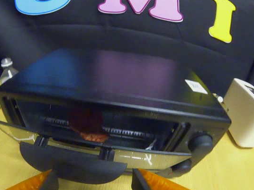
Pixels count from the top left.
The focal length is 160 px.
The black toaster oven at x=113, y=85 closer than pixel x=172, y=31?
yes

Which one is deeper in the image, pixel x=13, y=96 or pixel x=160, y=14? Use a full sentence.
Out of pixel x=160, y=14 and pixel x=13, y=96, the one further from the camera is pixel x=160, y=14.

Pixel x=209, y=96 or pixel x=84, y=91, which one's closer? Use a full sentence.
Measured from the camera, the closer of pixel x=84, y=91 and pixel x=209, y=96 is pixel x=84, y=91.

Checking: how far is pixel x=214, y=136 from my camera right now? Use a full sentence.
Pixel x=214, y=136 sits 18.9cm from the camera.

